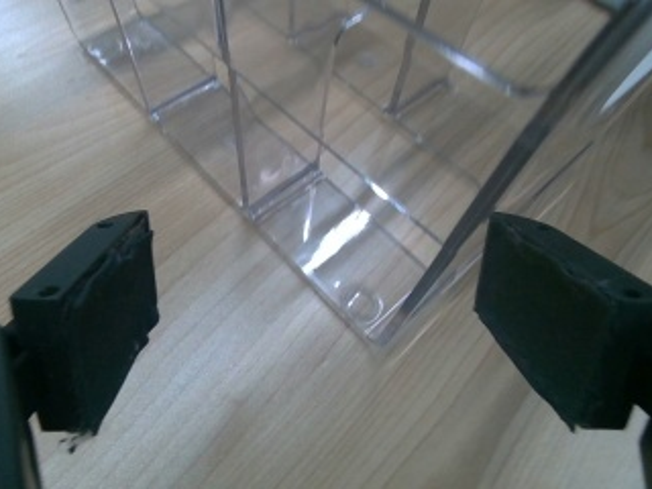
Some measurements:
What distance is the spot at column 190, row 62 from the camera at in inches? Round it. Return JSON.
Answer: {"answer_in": 10}
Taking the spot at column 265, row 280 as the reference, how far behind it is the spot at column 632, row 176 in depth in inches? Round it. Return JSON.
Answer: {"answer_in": 2}
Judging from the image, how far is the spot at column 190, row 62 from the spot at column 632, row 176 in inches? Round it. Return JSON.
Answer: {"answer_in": 9}
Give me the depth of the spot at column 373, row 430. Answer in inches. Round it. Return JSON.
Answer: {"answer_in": 6}
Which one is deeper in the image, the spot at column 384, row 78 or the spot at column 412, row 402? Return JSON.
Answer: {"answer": "spot at column 384, row 78"}
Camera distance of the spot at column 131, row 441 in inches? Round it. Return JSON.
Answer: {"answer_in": 6}
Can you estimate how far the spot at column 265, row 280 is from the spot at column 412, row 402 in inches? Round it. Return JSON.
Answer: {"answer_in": 3}
